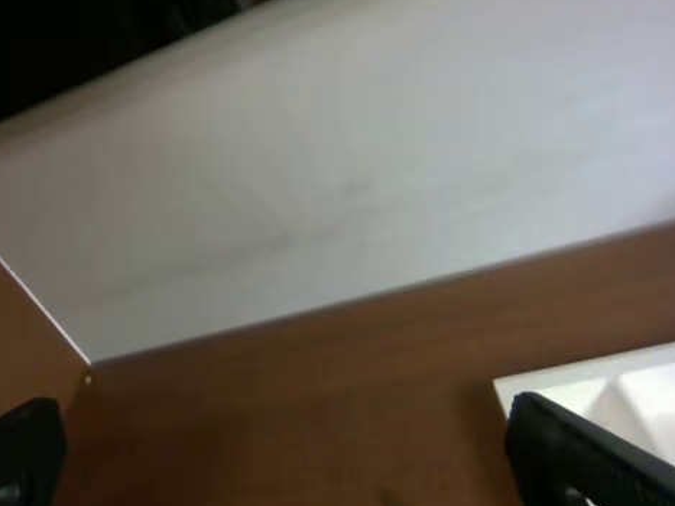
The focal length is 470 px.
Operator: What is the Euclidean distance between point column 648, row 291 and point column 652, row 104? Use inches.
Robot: 7.8 inches
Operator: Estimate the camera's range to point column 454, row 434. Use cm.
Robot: 47.1 centimetres
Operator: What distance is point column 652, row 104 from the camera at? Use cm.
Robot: 52.8 centimetres
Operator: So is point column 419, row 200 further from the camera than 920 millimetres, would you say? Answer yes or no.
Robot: No
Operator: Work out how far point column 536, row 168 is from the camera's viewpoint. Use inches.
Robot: 22.3 inches
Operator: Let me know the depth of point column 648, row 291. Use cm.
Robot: 53.8 centimetres
